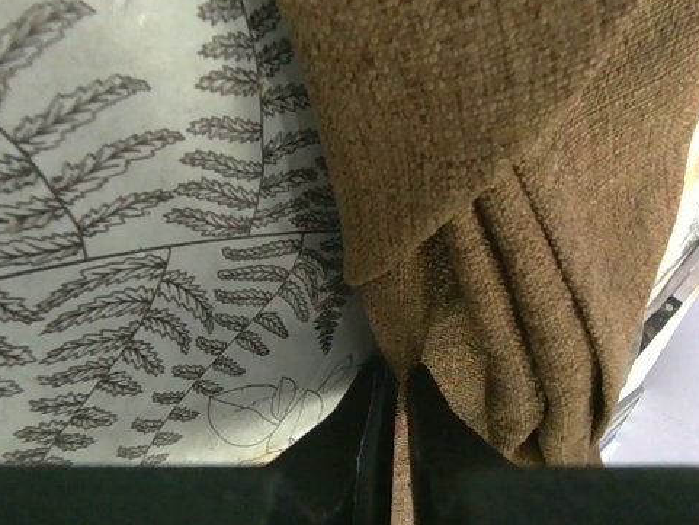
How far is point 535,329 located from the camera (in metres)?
0.12

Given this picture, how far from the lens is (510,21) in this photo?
0.08 meters

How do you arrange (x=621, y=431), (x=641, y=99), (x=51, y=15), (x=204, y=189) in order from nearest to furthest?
(x=51, y=15) → (x=204, y=189) → (x=641, y=99) → (x=621, y=431)

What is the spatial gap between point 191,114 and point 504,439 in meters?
0.10

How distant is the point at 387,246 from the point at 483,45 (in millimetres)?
34

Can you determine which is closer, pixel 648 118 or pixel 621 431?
pixel 648 118

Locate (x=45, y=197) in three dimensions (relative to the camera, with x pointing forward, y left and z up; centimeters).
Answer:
(6.9, 3.2, 0.7)

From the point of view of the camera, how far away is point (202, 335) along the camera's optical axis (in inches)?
3.90

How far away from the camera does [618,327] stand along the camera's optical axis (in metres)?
0.14

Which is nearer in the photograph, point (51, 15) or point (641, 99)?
point (51, 15)

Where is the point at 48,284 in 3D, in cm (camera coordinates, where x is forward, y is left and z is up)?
(7.5, 3.5, -0.3)

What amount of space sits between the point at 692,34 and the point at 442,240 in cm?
6.0

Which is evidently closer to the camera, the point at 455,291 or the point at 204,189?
the point at 204,189

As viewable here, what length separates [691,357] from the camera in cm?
70.8

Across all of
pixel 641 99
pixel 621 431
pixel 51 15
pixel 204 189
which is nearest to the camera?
pixel 51 15

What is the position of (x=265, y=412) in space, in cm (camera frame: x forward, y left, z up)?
(12.4, 1.6, -3.0)

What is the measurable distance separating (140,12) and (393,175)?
0.134 ft

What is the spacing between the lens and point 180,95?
2.95 inches

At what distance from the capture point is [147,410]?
9.8 centimetres

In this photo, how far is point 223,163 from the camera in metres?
0.09

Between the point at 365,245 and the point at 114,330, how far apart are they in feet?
0.13

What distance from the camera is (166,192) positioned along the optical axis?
8.0cm
